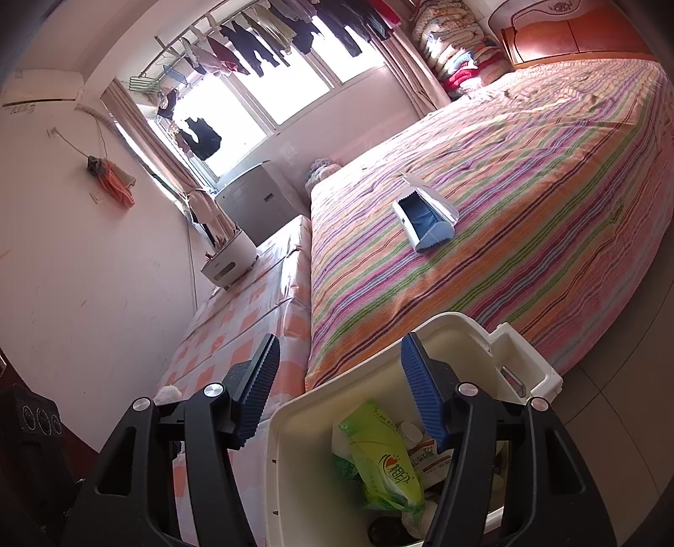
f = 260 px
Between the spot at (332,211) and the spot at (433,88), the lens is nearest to the spot at (332,211).
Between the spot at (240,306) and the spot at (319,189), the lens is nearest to the spot at (240,306).
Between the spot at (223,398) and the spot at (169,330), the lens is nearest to the spot at (223,398).
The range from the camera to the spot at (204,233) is 168 centimeters.
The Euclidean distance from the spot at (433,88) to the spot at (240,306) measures 258 centimeters.
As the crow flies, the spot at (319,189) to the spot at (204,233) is 97 centimeters.
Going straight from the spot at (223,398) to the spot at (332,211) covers 71 centimeters.
